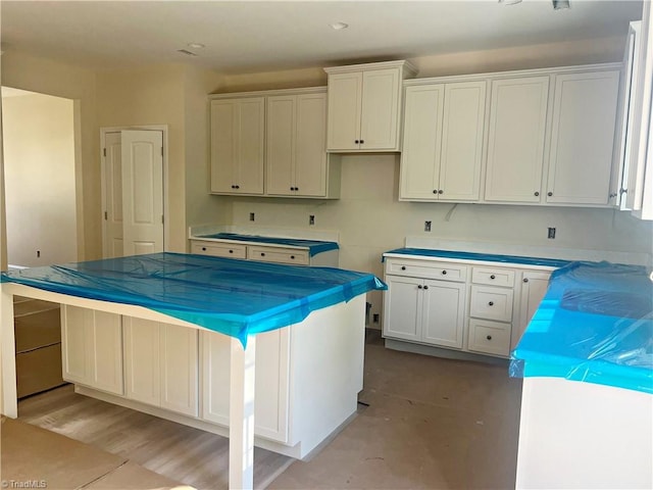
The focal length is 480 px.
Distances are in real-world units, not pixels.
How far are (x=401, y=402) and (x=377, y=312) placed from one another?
1.75m

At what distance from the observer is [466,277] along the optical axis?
395cm

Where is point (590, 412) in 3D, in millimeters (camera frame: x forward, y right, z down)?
(1646, 913, 581)

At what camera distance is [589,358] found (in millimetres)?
1562

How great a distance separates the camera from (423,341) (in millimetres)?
4148

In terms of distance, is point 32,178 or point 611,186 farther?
point 32,178

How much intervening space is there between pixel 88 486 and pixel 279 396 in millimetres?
941

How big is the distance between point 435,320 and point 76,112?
14.8 feet

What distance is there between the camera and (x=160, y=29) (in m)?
3.87

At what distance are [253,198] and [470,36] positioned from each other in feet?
9.33

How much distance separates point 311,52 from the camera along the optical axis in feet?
14.4

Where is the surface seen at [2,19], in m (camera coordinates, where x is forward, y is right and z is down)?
(3.73, -2.54, -1.77)

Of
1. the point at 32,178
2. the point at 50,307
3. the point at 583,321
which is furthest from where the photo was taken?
the point at 32,178

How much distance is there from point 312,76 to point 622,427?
431cm

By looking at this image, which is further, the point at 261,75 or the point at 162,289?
the point at 261,75

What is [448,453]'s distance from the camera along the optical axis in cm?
256

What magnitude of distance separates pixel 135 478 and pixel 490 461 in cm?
178

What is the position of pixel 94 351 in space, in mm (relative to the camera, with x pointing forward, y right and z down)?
(2982, -1456, 669)

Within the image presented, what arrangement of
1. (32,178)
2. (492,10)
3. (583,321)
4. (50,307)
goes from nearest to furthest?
(583,321), (492,10), (50,307), (32,178)

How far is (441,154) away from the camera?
165 inches

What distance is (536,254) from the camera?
4168 millimetres

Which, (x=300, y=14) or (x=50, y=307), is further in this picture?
(x=50, y=307)

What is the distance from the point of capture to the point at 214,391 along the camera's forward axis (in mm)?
2537
